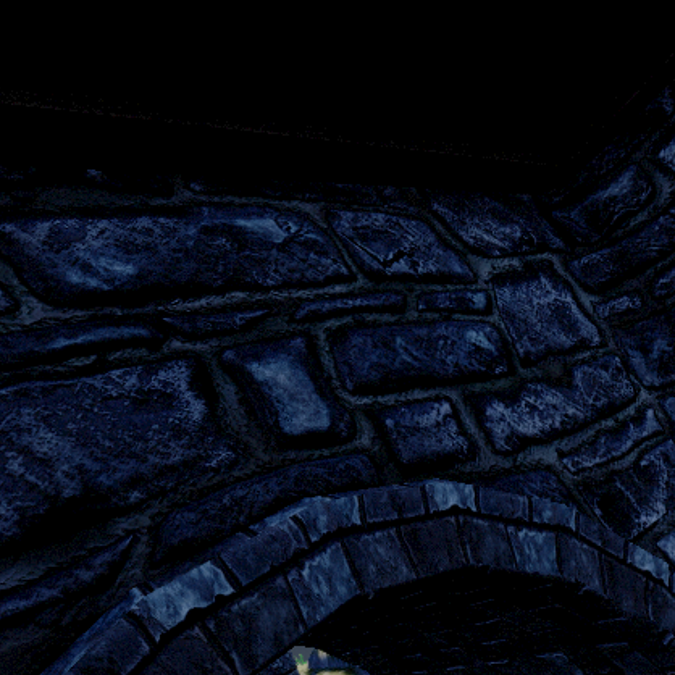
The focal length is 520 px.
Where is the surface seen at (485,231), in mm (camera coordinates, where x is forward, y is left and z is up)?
(3076, -839, 590)

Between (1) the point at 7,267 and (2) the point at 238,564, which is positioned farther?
(1) the point at 7,267

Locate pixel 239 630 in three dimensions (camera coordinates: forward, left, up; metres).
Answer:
(1.17, 0.24, -0.71)

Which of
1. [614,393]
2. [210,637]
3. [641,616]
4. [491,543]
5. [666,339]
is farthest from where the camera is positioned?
[666,339]

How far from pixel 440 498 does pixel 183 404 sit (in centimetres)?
89

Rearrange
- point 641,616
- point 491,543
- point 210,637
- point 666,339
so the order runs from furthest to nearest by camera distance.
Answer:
point 666,339 → point 641,616 → point 491,543 → point 210,637

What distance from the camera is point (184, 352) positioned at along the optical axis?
5.46 ft

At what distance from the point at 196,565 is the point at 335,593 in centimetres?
38

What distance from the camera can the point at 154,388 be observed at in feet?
5.06

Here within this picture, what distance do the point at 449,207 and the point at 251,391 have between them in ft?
6.09

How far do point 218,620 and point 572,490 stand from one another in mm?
1629

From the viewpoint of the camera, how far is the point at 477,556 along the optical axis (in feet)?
5.31

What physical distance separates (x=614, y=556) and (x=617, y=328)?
165 centimetres

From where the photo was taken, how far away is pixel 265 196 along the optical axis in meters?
2.32

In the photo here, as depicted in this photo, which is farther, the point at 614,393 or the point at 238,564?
the point at 614,393

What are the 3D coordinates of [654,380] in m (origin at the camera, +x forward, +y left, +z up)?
(3.04, -1.82, -0.26)

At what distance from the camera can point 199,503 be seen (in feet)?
4.59

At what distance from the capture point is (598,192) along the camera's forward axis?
362 cm

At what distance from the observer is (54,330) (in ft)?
4.93

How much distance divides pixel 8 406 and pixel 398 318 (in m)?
1.50

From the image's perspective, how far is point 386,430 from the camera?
1.88 metres

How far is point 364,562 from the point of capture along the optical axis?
142 centimetres

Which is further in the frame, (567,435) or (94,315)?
(567,435)
